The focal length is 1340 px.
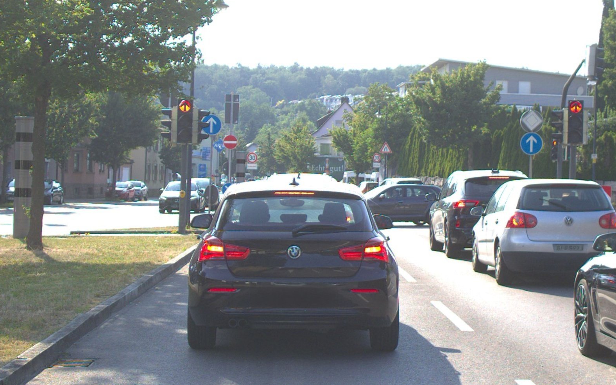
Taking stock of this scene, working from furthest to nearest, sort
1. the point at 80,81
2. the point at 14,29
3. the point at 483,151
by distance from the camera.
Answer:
the point at 483,151 → the point at 80,81 → the point at 14,29

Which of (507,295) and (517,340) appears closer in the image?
(517,340)

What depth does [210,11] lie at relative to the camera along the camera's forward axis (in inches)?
888

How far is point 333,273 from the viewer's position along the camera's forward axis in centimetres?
1060

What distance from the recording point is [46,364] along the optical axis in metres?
9.95

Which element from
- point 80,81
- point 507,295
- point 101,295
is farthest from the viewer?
point 80,81

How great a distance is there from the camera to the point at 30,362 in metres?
9.73

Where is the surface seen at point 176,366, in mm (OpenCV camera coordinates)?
(-1027, 1347, 10460)

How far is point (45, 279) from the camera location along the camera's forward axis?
1731cm

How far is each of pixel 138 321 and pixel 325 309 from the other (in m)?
3.59

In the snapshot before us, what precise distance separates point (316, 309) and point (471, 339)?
8.36 ft

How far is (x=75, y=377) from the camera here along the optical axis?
32.1 feet

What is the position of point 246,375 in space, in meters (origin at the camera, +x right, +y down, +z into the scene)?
(-0.47, 1.37, 10.06)

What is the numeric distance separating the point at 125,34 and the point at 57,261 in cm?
427

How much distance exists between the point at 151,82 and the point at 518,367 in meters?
13.3

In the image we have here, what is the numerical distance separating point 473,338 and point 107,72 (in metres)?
10.9

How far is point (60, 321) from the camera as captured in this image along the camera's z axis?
12.4 metres

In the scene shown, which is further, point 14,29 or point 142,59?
point 142,59

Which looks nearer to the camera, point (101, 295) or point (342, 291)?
point (342, 291)

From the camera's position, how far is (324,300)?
10.5 meters

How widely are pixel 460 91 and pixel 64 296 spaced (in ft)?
177

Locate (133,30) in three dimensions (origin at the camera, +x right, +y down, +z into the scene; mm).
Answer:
(-2947, -2725, 22660)

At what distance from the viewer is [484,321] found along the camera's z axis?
14.1m
